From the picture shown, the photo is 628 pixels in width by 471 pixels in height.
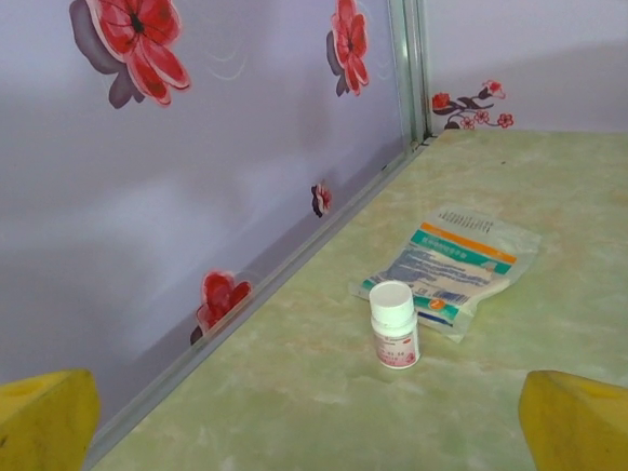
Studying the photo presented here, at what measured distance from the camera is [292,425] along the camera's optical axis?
0.824ft

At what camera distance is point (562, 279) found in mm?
305

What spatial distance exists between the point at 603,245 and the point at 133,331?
1.235 feet

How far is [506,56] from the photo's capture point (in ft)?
1.755

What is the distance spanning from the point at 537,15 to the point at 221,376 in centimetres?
51.8

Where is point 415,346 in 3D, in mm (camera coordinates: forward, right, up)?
(263, 62, -68)

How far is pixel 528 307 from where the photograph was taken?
290 mm

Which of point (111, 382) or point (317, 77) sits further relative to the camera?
point (317, 77)

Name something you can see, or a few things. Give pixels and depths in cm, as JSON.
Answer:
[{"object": "flat printed packet", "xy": [454, 259], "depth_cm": 33.7}, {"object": "small white-capped pill bottle", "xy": [395, 324], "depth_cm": 25.0}]

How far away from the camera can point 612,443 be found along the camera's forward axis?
68 millimetres

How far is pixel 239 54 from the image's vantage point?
1.249 ft

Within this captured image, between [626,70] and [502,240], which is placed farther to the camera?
[626,70]

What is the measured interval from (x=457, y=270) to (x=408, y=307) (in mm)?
94

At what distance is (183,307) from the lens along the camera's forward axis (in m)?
0.382

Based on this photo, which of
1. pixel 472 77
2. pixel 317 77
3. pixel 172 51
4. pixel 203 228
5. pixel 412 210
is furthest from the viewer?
pixel 472 77

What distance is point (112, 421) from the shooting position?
1.004 feet

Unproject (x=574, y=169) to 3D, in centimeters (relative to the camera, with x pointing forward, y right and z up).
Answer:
(42.8, 26.1, 6.7)
